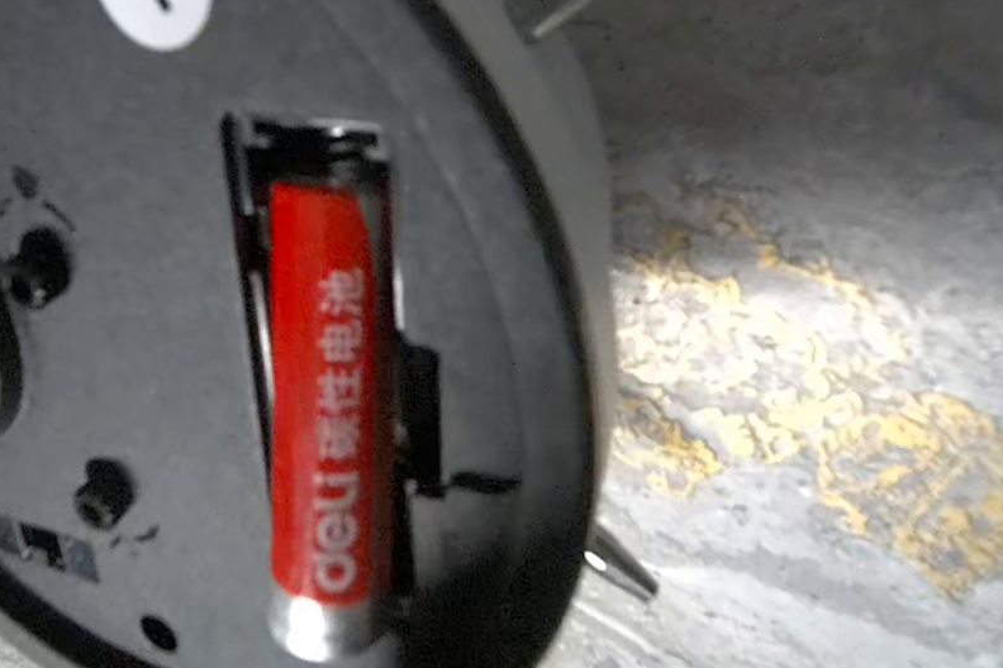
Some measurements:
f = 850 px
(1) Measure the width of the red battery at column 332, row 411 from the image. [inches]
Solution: about 0.5 in
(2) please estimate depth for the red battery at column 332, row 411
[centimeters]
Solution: about 8.2 cm
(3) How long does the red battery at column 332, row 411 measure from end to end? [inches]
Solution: about 1.9 in
